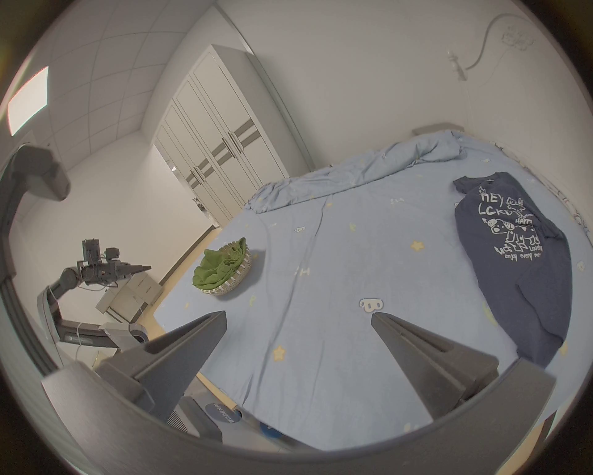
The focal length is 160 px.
does the surface at column 323, row 315 sit closer to the lens than the surface at column 238, row 113 does Answer: yes
Which lies at a shorter distance from the camera: the surface at column 266, row 307 or the surface at column 161, row 320? Answer: Of the surface at column 161, row 320 and the surface at column 266, row 307, the one nearer the lens is the surface at column 266, row 307.
Give me the depth of the surface at column 245, row 317. Use mm. Answer: The camera sees the surface at column 245, row 317 at a depth of 440 millimetres.
Which object, the surface at column 306, row 312 or the surface at column 344, row 348, has more distance to the camera? Answer: Measured from the camera, the farther of the surface at column 306, row 312 and the surface at column 344, row 348 is the surface at column 306, row 312.
